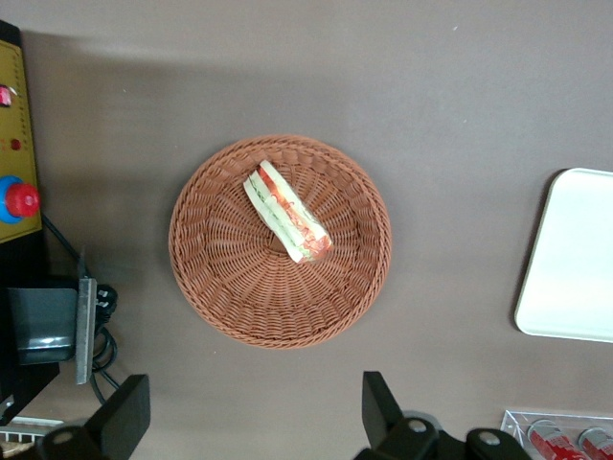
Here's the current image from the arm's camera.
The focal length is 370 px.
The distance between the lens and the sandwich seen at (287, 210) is forty-four centimetres.
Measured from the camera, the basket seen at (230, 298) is fifty-four centimetres away.
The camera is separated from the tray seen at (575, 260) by fifty-seven centimetres.
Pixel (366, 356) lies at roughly sixty centimetres from the camera.
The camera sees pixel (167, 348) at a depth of fifty-eight centimetres.
